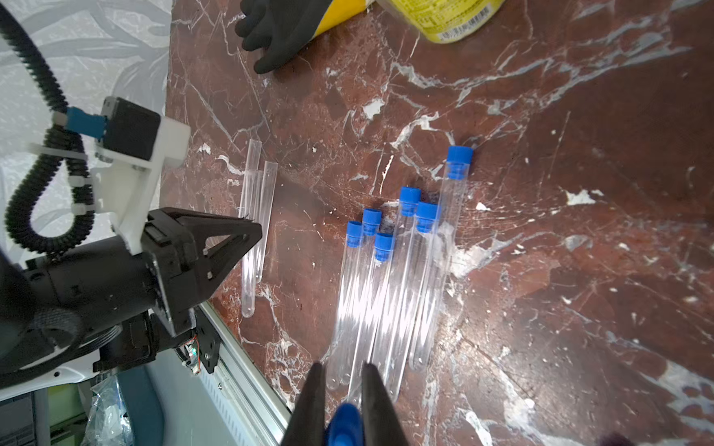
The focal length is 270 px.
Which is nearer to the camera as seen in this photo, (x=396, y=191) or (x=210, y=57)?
(x=396, y=191)

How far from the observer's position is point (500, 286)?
0.612 feet

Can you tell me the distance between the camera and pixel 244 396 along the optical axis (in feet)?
1.307

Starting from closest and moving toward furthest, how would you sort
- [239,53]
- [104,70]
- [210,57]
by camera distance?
1. [239,53]
2. [210,57]
3. [104,70]

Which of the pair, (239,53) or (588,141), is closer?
(588,141)

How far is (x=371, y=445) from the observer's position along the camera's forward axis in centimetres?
6.4

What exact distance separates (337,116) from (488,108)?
135 millimetres

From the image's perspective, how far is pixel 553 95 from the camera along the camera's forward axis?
164 mm

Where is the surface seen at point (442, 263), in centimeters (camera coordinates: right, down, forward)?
(6.2, 2.8, 20.7)

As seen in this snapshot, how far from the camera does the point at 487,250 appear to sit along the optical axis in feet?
0.625

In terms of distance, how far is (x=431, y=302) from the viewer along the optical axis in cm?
21.3

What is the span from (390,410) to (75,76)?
2.455 ft

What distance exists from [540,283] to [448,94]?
0.429 ft

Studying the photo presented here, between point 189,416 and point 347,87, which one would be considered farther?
point 189,416

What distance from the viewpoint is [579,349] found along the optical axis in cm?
16.4

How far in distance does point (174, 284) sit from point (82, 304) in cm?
5.0

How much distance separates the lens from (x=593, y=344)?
160 millimetres

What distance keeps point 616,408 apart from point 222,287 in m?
0.449

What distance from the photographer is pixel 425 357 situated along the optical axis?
218 millimetres

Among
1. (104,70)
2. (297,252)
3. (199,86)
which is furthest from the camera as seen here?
(104,70)

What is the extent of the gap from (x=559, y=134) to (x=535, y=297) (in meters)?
0.090

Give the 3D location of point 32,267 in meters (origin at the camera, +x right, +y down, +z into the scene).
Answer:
(-0.204, 0.026, 0.160)

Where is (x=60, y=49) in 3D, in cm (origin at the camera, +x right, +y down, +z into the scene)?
(-54.0, -29.4, 46.1)
